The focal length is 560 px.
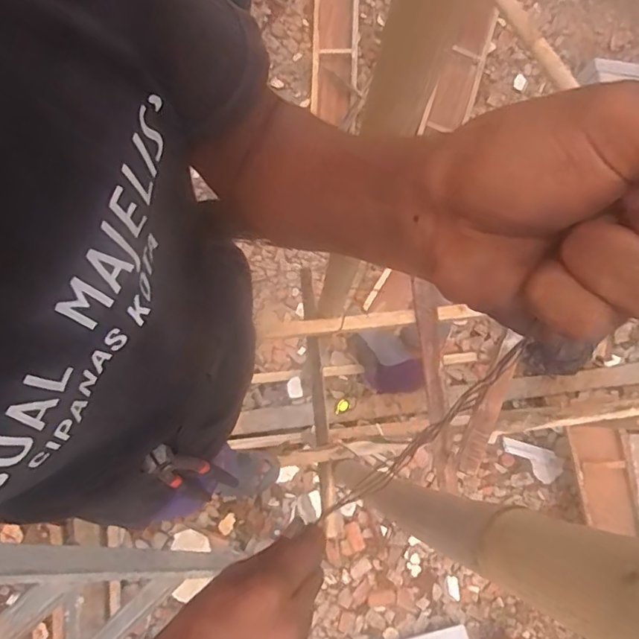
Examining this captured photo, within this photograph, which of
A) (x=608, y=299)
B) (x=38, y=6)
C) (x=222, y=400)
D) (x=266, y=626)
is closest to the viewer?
(x=608, y=299)

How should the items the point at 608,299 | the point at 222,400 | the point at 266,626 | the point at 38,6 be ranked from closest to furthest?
the point at 608,299, the point at 38,6, the point at 266,626, the point at 222,400

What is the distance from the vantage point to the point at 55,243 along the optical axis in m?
0.238

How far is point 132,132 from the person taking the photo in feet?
0.872

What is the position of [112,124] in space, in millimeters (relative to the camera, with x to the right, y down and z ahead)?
(-93, -88, 251)

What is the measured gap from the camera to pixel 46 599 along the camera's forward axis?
1330 millimetres

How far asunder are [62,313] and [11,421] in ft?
0.175

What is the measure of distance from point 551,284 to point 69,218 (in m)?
0.196

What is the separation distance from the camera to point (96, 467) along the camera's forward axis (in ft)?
1.309

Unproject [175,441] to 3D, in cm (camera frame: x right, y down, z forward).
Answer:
(-13.0, 11.0, 50.1)

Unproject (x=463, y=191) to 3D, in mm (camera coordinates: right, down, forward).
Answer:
(45, -41, 176)

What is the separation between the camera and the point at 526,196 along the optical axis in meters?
0.162

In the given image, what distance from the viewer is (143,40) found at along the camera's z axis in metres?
0.248

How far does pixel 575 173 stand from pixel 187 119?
22.9 centimetres

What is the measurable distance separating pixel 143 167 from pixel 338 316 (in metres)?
1.253

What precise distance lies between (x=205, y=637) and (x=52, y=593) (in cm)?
123.4

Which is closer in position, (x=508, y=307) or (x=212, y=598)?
(x=508, y=307)

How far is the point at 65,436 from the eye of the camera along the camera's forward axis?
0.304m

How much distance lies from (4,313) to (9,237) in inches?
1.23

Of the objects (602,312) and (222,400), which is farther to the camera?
(222,400)

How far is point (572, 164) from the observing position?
0.497 ft

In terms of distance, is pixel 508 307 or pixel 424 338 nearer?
pixel 508 307

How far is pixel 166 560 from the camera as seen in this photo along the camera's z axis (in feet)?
5.391
